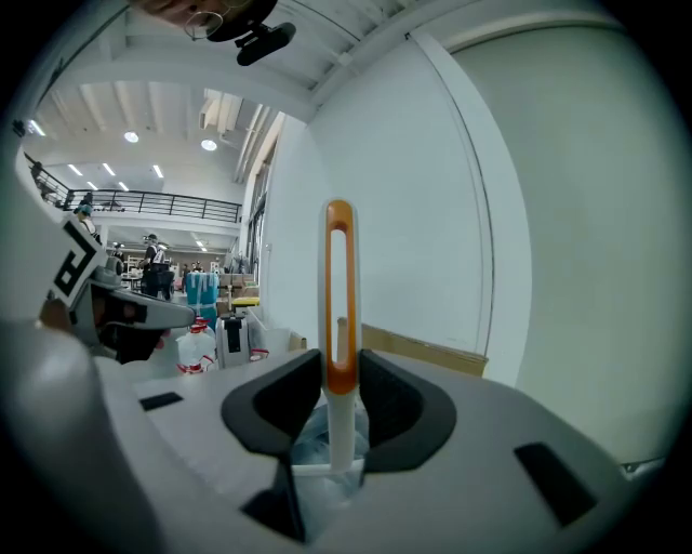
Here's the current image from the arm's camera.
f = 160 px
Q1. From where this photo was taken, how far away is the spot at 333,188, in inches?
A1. Around 34.7 in

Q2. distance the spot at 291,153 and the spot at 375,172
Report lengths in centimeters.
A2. Around 145.7 cm

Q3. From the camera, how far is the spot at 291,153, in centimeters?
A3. Around 154.0 cm

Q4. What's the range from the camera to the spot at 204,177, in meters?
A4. Around 4.021 m

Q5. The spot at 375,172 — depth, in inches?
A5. Around 25.5 in

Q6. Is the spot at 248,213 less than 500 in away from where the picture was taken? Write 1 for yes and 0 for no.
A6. 1

